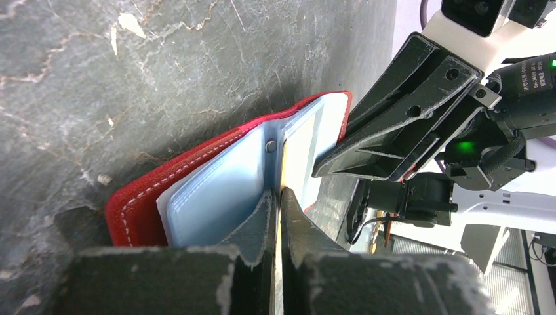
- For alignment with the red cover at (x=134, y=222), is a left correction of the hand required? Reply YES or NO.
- YES
